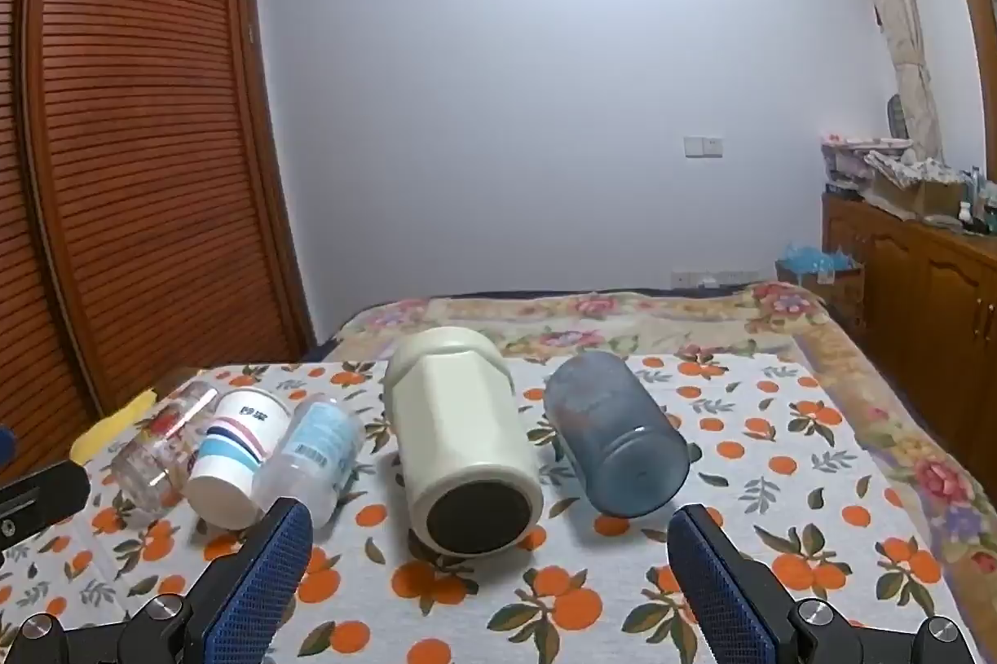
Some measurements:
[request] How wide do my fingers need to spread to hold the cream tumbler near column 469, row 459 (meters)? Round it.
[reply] 0.07 m
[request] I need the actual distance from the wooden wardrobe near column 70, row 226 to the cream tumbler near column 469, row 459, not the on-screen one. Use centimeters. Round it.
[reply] 90 cm
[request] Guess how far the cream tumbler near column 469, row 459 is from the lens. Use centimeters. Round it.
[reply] 23 cm
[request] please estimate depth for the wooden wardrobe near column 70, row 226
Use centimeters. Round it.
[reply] 64 cm
